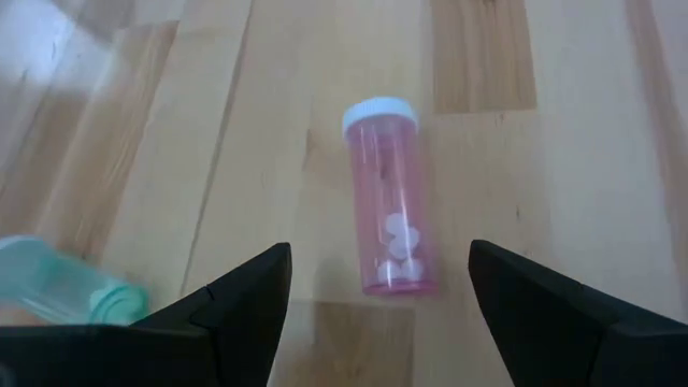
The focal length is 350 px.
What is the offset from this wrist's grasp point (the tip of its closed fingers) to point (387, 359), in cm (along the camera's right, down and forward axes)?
(0.3, 3.2, 0.0)

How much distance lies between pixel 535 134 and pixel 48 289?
189mm

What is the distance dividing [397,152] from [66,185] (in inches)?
6.41

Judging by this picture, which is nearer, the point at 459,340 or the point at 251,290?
the point at 251,290

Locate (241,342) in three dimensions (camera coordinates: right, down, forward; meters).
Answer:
(-0.021, 0.029, 0.070)

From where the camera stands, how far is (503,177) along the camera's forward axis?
0.12 m

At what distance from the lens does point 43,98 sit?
0.20 m

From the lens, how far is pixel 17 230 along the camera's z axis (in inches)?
6.56

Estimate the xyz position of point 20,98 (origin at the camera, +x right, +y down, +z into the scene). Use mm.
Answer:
(-193, -58, 204)

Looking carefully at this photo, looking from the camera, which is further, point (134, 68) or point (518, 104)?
point (134, 68)

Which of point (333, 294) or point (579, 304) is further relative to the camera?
point (333, 294)

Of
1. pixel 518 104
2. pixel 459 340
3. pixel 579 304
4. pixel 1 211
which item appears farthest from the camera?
pixel 1 211

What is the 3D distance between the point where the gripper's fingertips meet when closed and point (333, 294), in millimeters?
24

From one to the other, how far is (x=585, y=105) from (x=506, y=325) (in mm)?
88

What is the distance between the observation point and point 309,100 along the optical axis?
15.4 centimetres

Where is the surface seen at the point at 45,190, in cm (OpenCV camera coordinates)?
(-15.1, -0.3, 17.2)

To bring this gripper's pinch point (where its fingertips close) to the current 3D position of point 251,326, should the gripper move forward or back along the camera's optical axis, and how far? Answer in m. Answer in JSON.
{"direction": "back", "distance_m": 0.035}

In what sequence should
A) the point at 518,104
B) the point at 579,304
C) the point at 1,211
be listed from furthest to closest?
the point at 1,211 > the point at 518,104 > the point at 579,304

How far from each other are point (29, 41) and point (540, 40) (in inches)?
11.73

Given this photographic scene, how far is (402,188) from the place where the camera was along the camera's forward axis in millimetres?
129

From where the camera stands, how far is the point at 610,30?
132 mm

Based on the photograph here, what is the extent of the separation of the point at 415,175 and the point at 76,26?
0.24m

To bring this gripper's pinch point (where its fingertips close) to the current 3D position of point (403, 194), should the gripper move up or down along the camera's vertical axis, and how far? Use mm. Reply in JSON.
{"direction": "up", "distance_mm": 20}

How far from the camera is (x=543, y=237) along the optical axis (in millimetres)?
112

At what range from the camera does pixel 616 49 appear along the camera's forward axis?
129 millimetres

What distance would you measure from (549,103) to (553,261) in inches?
2.31

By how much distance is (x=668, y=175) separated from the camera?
11.0cm
